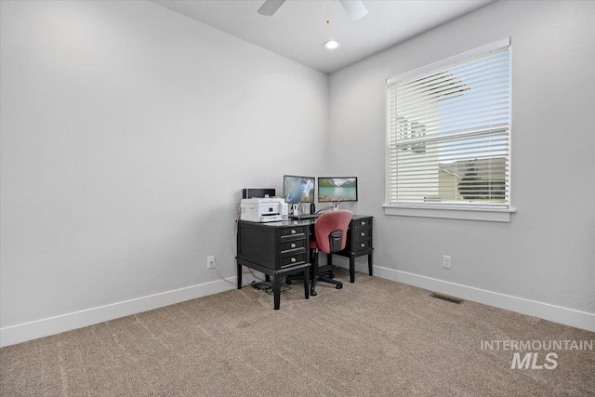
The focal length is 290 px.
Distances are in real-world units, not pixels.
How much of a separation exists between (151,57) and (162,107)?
17.6 inches

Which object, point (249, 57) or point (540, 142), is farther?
point (249, 57)

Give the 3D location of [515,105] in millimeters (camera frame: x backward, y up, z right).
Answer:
(-2553, 812, 1904)

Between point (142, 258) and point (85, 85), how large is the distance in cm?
151

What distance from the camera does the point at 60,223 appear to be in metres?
2.24

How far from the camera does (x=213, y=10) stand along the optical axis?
9.01 feet

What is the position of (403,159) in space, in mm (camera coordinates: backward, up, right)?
(-3430, 458, 1249)

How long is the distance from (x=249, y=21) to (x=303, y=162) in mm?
1725

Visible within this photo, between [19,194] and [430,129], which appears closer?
[19,194]

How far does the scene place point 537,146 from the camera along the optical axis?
2.44 metres

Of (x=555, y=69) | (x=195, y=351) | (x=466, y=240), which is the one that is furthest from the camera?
(x=466, y=240)

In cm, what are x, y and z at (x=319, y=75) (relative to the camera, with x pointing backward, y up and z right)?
(-412, 173, 31)

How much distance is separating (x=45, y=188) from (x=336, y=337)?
7.93ft

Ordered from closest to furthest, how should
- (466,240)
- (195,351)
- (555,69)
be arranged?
(195,351) → (555,69) → (466,240)

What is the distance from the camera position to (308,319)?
2.43 metres

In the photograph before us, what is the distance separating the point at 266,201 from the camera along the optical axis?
292 cm

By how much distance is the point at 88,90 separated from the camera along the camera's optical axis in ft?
7.69

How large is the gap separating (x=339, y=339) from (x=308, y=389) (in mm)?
569

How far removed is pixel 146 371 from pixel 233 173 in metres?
1.99

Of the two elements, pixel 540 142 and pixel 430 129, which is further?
pixel 430 129

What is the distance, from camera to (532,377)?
1657 millimetres

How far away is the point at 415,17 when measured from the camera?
285 centimetres

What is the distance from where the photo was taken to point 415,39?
3.24 m
